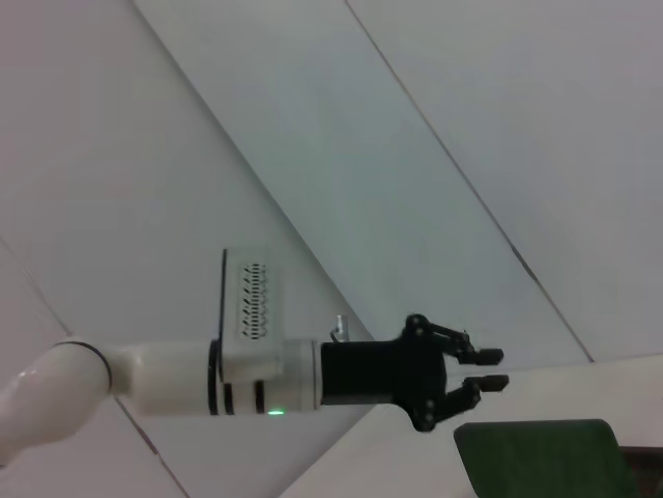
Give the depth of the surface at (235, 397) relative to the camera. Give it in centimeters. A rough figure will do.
About 41 centimeters from the camera.
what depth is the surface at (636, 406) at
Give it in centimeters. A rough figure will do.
About 56 centimeters from the camera.
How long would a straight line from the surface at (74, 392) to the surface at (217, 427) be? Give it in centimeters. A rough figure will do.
That's roughly 55 centimeters.
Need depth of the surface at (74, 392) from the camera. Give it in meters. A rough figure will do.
That's 0.39 meters.
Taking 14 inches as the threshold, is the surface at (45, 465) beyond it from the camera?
yes
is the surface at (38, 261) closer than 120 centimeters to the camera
yes
